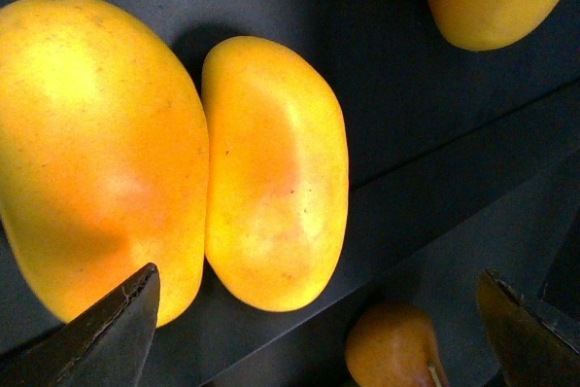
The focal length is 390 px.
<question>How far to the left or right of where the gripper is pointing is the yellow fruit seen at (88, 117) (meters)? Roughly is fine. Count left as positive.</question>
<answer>0.05</answer>
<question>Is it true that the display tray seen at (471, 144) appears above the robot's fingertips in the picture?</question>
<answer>yes</answer>
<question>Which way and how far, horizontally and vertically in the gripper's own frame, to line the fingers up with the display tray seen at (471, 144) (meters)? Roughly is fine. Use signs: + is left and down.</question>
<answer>(-0.12, 0.04)</answer>
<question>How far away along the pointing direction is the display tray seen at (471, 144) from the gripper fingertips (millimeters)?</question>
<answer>175</answer>
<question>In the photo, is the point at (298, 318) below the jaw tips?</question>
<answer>yes</answer>
